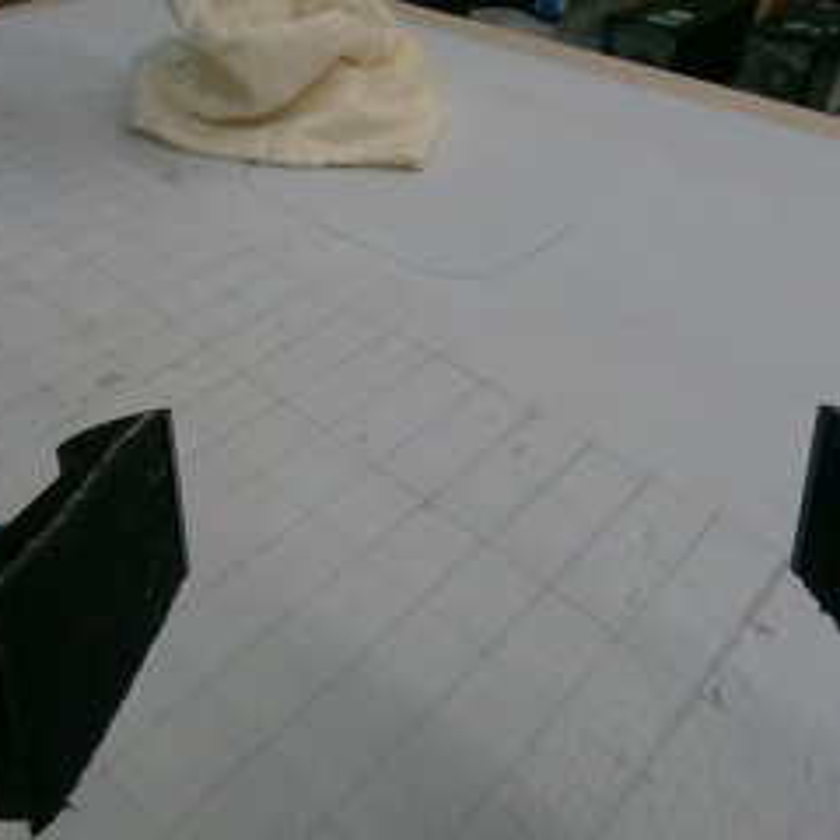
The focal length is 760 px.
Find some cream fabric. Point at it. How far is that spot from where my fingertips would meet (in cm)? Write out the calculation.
Where the fingertips would meet: at (468, 463), depth ≈ 11.2 cm
Cream fabric: at (292, 78), depth ≈ 34.9 cm
Ahead = object depth - fingertip depth = 34.9 - 11.2 = 23.7 cm
Right of the fingertips ≈ -6.2 cm
Down from the fingertips ≈ -16.3 cm
Distance = sqrt(ahead^2 + right^2 + down^2) = sqrt(23.7^2 + (-6.2)^2 + (-16.3)^2) = 29.4 cm
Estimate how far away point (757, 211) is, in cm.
31.7
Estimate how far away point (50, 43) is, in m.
0.487
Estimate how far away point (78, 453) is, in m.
0.085
